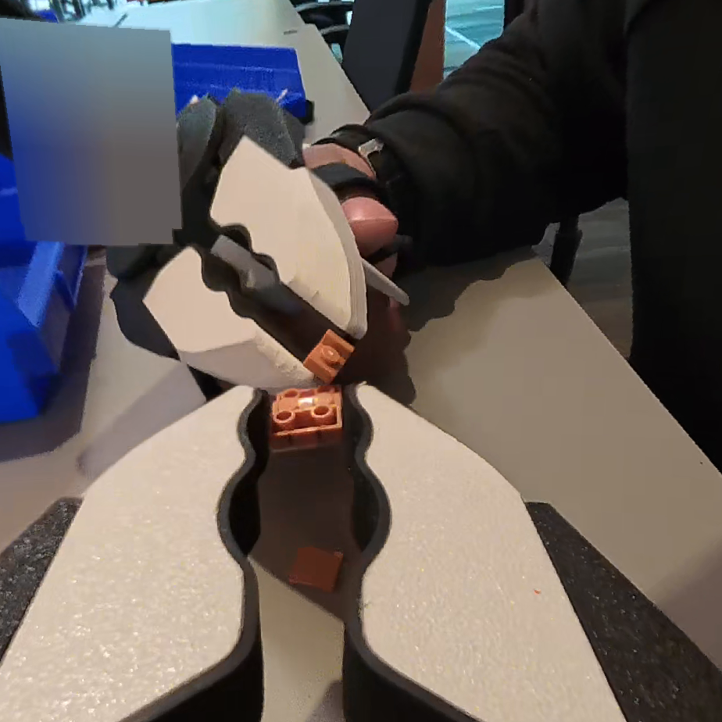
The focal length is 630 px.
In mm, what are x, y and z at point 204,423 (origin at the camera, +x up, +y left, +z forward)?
(-12, 28, 109)

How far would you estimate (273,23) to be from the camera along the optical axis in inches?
73.25

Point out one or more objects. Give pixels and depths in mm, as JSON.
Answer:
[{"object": "loose brown tile", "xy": [316, 567], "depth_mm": 214}, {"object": "grey worktop", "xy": [571, 412], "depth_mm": 285}]

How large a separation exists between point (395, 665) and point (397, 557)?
1.8cm

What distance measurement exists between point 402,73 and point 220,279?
2.623ft

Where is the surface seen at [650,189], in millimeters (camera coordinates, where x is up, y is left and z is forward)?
(73, -127, 308)

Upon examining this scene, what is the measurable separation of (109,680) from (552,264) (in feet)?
3.298

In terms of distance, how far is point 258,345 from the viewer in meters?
0.163

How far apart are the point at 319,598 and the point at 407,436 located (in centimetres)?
12.1

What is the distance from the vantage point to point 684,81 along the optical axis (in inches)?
11.25

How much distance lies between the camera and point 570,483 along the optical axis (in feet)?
0.815

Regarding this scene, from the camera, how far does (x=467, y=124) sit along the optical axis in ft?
1.222

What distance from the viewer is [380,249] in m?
0.238

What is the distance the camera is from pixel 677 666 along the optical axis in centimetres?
7.0

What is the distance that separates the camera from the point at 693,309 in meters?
0.283
